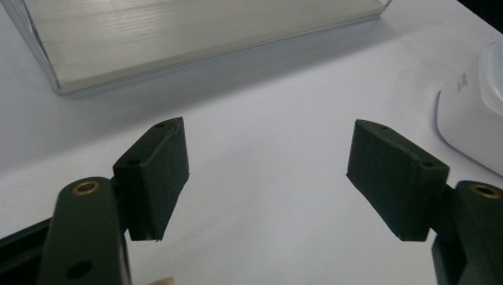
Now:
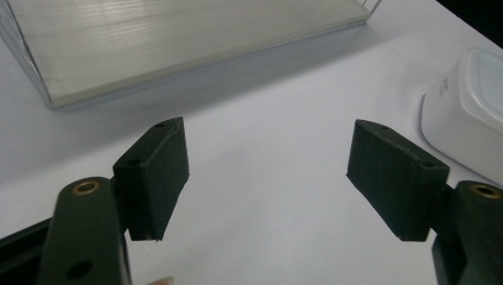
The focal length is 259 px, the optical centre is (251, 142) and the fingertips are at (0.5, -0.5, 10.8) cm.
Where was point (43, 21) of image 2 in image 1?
[52, 6]
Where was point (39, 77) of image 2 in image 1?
[48, 62]
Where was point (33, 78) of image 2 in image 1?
[42, 63]
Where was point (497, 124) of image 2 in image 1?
out of view
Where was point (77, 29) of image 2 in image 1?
[86, 14]
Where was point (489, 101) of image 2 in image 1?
out of view
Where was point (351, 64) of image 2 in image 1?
[364, 59]
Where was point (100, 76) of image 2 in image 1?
[108, 63]
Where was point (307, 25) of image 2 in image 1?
[320, 17]
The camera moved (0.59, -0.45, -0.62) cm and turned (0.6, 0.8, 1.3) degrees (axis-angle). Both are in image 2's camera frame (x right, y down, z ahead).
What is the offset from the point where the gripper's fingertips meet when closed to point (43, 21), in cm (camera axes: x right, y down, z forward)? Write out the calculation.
Same point in image 1: (52, 6)
Lens distortion: small
Without the rotation = (52, 6) rotated by (-0.6, -0.8, -1.3) degrees = (44, 13)
Disparity in y = 13 - 21 = -8 px, too small to triangulate
Estimated depth ≈ 22.4 cm
Right of the camera ≈ -18.3 cm
Down from the camera ≈ -10.6 cm
From the fingertips = (right, down, depth) - fingertips = (-18.3, -10.6, 22.4) - (0.5, -0.5, 10.8) = (-18.8, -10.1, 11.6) cm
If I closed now, would that point be between the fingertips? no
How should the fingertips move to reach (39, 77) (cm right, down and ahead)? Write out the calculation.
Same point in image 1: (48, 62)
Lens distortion: small
Without the rotation = (48, 62) rotated by (-0.6, -0.8, -1.3) degrees = (41, 69)
Disparity in y = 69 - 77 = -8 px, too small to triangulate
Estimated depth ≈ 18.9 cm
Right of the camera ≈ -15.7 cm
Down from the camera ≈ -4.8 cm
From the fingertips = (right, down, depth) - fingertips = (-15.7, -4.8, 18.9) - (0.5, -0.5, 10.8) = (-16.2, -4.3, 8.1) cm
If I closed now, would that point be between the fingertips? no
